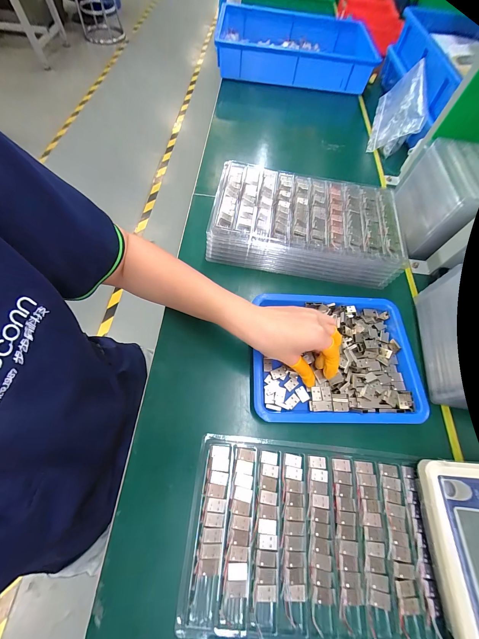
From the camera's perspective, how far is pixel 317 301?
1.210 ft

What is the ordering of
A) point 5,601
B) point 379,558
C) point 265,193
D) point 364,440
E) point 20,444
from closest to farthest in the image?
point 20,444 < point 379,558 < point 364,440 < point 265,193 < point 5,601

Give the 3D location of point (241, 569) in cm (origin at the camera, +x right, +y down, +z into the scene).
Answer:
(0.2, 24.4, 24.5)

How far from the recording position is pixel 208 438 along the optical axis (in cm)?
29.8

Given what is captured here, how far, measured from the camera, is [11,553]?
196 mm

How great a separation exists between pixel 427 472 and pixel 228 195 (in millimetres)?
442

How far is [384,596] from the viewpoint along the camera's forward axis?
24.4cm

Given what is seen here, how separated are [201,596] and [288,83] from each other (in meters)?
1.063

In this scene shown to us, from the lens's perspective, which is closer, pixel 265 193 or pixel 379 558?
pixel 379 558

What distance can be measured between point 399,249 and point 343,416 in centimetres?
25.9

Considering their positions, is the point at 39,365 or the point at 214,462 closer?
the point at 39,365

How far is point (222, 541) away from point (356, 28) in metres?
1.298

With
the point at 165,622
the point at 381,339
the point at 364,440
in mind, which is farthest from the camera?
the point at 381,339

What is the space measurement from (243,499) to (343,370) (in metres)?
0.194

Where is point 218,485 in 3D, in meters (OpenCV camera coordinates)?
(-0.022, 0.180, 0.273)

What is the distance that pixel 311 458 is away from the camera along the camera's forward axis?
29.2 centimetres

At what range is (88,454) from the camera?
0.254m

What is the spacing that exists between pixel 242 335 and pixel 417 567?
0.295 m

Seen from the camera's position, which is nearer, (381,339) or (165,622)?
(165,622)

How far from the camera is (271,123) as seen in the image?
68.8 centimetres

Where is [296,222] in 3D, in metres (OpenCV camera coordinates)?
(0.087, -0.147, 0.382)

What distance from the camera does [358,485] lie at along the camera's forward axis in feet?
0.932

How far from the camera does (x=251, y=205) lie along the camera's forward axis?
0.391 m
